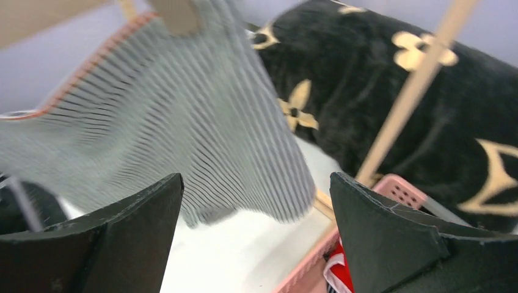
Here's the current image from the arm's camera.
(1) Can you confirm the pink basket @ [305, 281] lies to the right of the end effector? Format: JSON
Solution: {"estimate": true}
